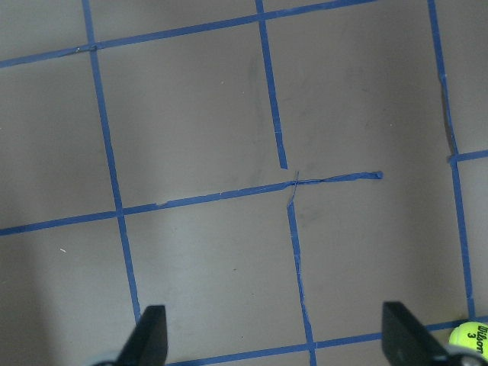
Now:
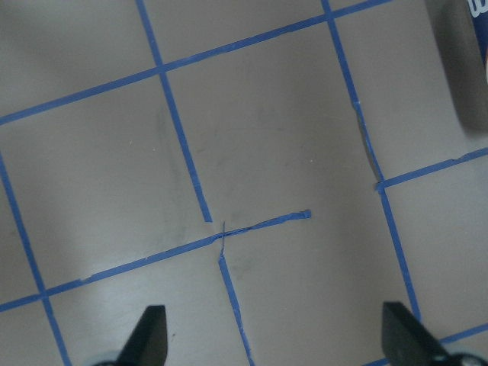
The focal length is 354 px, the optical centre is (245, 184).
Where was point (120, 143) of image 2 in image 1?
[213, 82]
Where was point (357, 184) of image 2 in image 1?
[431, 154]
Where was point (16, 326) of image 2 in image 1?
[90, 239]
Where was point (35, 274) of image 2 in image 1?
[115, 193]
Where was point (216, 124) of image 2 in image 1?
[306, 77]
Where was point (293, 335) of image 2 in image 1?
[346, 288]
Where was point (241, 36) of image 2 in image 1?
out of view
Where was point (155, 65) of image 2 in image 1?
[256, 13]
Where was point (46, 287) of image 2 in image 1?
[123, 206]
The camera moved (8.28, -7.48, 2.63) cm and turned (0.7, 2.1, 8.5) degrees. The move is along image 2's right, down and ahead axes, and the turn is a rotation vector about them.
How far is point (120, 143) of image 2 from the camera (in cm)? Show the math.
In image 1: (213, 82)
Lens distortion: small
Corrected for the turn = (213, 82) rotated by (-0.7, -2.1, -8.5) degrees = (186, 93)
Parallax in x = 186 - 120 = 66 px
Pixels from centre = 186 - 245 = -59 px
Depth = (focal length * move right - pixels from centre * move ahead) / parallax = (354 * 8.28 - (-59) * 2.63) / 66 = (2931.12 - (-155.17)) / 66 = 3086.29 / 66 = 46.8 cm
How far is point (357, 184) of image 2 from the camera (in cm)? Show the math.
In image 1: (431, 154)
Lens distortion: small
Corrected for the turn = (431, 154) rotated by (-0.7, -2.1, -8.5) degrees = (409, 133)
Parallax in x = 409 - 357 = 52 px
Pixels from centre = 409 - 245 = 164 px
Depth = (focal length * move right - pixels from centre * move ahead) / parallax = (354 * 8.28 - 164 * 2.63) / 52 = (2931.12 - 431.32) / 52 = 2499.8 / 52 = 48.1 cm
